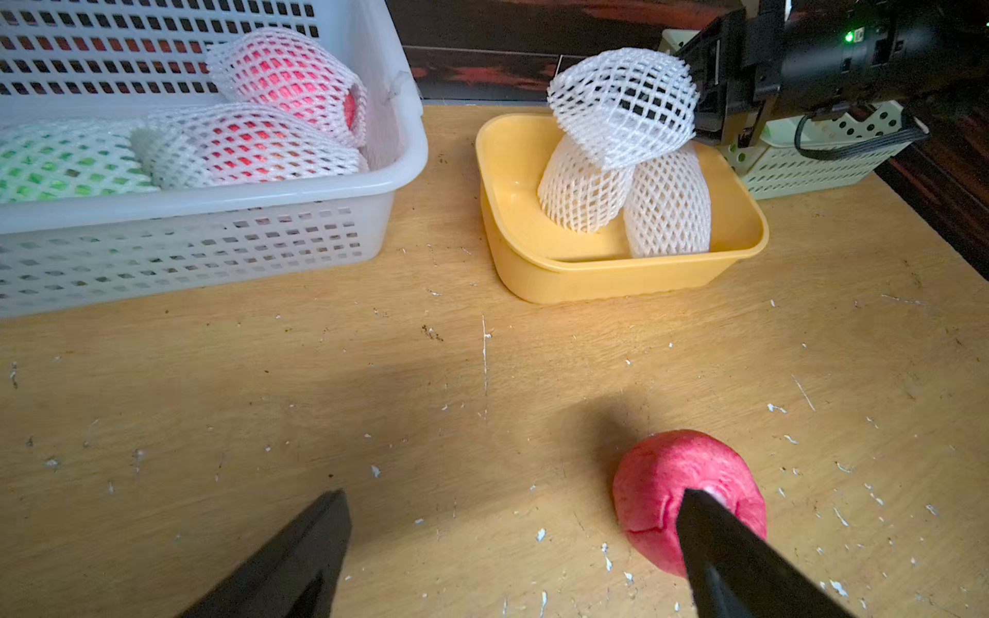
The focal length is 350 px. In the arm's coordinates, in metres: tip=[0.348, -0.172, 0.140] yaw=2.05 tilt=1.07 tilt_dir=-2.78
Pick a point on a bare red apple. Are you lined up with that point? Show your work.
Bare red apple: at (660, 479)
Spot straight below the gripper: (460, 534)
Gap right in the image ≈ 0.093 m
Gap up in the image ≈ 0.020 m
Image right, in the arm's axes = (cos(yaw), sin(yaw)) = (cos(2.05), sin(2.05)) = (-0.461, 0.887)
Image up, in the arm's axes = (-sin(yaw), cos(yaw)) = (-0.887, -0.461)
Move = gap right * image right + gap up * image up = 0.093 * (-0.461, 0.887) + 0.020 * (-0.887, -0.461) = (-0.061, 0.073) m
Target = tip + move = (0.348, -0.172) + (-0.061, 0.073) = (0.287, -0.099) m
Length of the move = sqrt((-0.061)^2 + 0.073^2) = 0.095 m
Lined up (within 0.02 m)? 0.095 >= 0.02, so no
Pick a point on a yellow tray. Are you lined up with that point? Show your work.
Yellow tray: at (534, 268)
Spot straight below the gripper: (460, 534)
Gap right in the image ≈ 0.035 m
Gap up in the image ≈ 0.146 m
Image right, in the arm's axes = (cos(yaw), sin(yaw)) = (cos(2.05), sin(2.05)) = (-0.461, 0.887)
Image up, in the arm's axes = (-sin(yaw), cos(yaw)) = (-0.887, -0.461)
Move = gap right * image right + gap up * image up = 0.035 * (-0.461, 0.887) + 0.146 * (-0.887, -0.461) = (-0.146, -0.036) m
Target = tip + move = (0.348, -0.172) + (-0.146, -0.036) = (0.202, -0.208) m
Length of the move = sqrt((-0.146)^2 + (-0.036)^2) = 0.150 m
Lined up (within 0.02 m)? 0.150 >= 0.02, so no
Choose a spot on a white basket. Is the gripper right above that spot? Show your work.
White basket: at (214, 203)
Spot straight below the gripper: (460, 534)
Gap right in the image ≈ -0.130 m
Gap up in the image ≈ 0.116 m
Image right, in the arm's axes = (cos(yaw), sin(yaw)) = (cos(2.05), sin(2.05)) = (-0.461, 0.887)
Image up, in the arm's axes = (-sin(yaw), cos(yaw)) = (-0.887, -0.461)
Move = gap right * image right + gap up * image up = -0.130 * (-0.461, 0.887) + 0.116 * (-0.887, -0.461) = (-0.043, -0.169) m
Target = tip + move = (0.348, -0.172) + (-0.043, -0.169) = (0.305, -0.341) m
Length of the move = sqrt((-0.043)^2 + (-0.169)^2) = 0.174 m
Lined up (within 0.02 m)? 0.174 >= 0.02, so no
